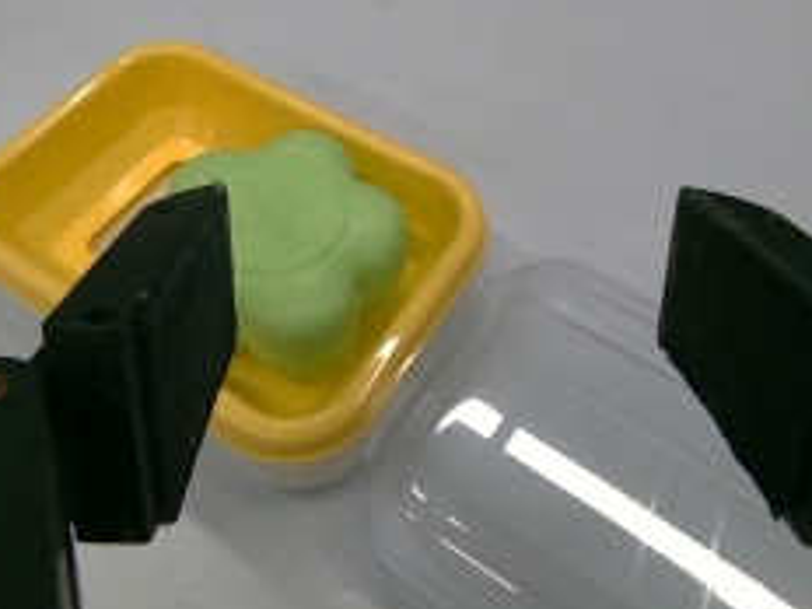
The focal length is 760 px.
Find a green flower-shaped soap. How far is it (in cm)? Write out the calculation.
Pixel: (299, 250)
Endpoints: (263, 149), (353, 346)
Size in pixels = √((353 − 263)² + (346 − 149)²) = 217 px
Actual size ≈ 5.7 cm
Distance = focal length × actual size / size in pixels = 760 × 5.7 / 217 = 20.0 cm
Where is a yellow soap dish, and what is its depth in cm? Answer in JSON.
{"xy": [36, 204], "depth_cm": 22.1}
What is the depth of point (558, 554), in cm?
18.4
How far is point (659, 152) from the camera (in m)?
0.263
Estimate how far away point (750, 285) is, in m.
0.083
